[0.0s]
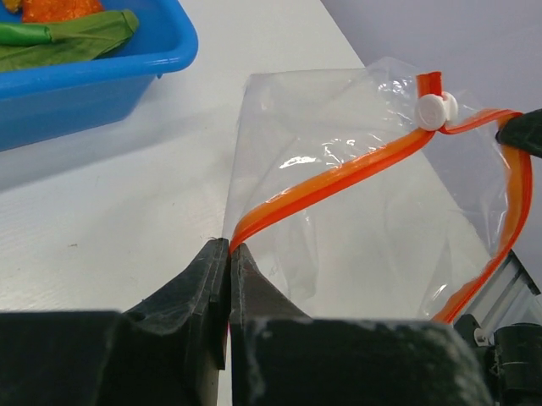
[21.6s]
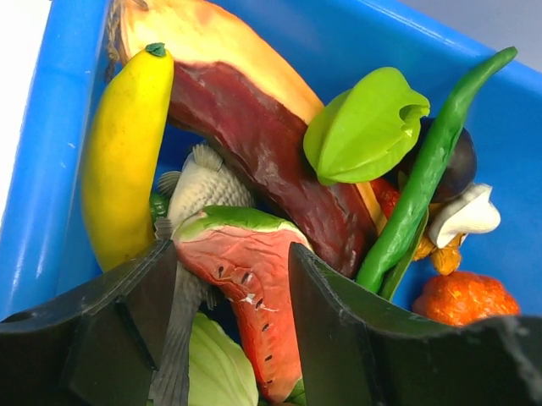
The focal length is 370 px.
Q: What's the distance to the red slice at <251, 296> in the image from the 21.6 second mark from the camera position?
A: 18.4 centimetres
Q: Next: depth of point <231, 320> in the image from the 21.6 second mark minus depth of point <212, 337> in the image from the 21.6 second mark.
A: 2.7 centimetres
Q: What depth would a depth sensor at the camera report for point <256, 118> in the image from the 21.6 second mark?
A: 20.0 centimetres
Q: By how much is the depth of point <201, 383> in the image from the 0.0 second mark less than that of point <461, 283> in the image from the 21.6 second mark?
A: 23.3 centimetres
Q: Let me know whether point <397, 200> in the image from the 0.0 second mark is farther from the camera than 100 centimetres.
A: no
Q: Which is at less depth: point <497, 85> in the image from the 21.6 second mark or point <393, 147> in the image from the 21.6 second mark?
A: point <393, 147> in the image from the 21.6 second mark
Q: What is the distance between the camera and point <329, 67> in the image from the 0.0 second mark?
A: 64.8 centimetres
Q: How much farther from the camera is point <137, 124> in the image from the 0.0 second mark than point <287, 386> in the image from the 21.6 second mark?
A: 17.5 centimetres
